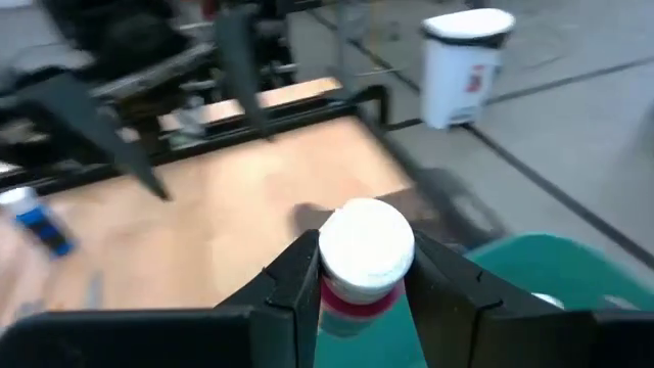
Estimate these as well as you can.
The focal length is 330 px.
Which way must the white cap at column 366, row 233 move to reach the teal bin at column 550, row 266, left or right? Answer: Right.
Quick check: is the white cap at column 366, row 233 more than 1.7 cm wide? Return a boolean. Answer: True
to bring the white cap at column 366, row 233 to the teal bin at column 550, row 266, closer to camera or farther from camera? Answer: Farther.
